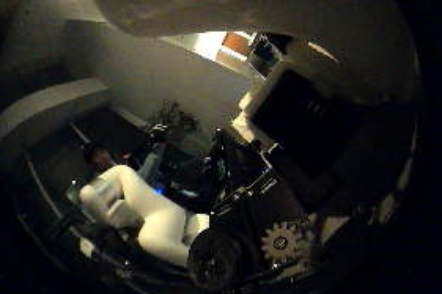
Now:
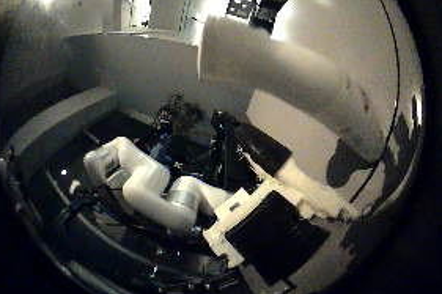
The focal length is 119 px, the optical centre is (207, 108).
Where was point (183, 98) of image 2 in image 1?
[179, 106]
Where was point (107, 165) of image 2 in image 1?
[110, 201]
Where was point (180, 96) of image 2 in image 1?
[176, 104]
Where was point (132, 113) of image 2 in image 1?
[122, 113]
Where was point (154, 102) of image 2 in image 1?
[148, 106]
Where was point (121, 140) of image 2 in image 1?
[124, 170]
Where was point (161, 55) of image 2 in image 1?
[163, 58]
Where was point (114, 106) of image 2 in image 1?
[104, 101]
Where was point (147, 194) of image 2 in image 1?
[174, 245]
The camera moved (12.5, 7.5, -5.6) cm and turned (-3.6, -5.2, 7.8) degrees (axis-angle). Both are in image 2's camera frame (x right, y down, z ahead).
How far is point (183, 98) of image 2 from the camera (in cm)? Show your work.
Same point in image 1: (179, 106)
Lens distortion: small
Without the rotation = (179, 106) rotated by (3.6, 5.2, -7.8) degrees = (190, 102)
Shift in x = 190 - 183 = 7 px, too small to triangulate
Depth by eye ≈ 215.5 cm
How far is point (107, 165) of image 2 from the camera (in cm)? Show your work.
Same point in image 1: (110, 201)
Lens distortion: too large to triangulate
Depth by eye ≈ 28.4 cm
